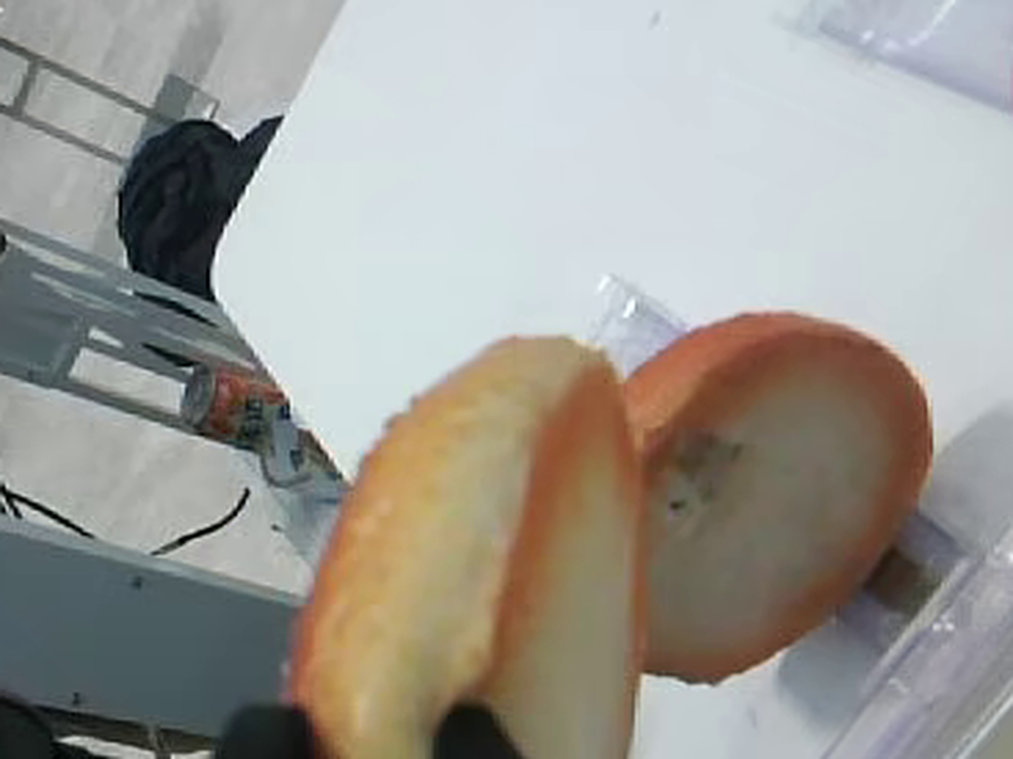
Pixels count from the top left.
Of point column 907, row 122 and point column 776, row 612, point column 907, row 122 is lower.
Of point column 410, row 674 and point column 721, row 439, point column 410, row 674 is higher.
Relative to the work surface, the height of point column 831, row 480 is 0.045 m.
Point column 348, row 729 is 0.244 m above the work surface.
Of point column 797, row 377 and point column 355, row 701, point column 355, row 701 is higher.
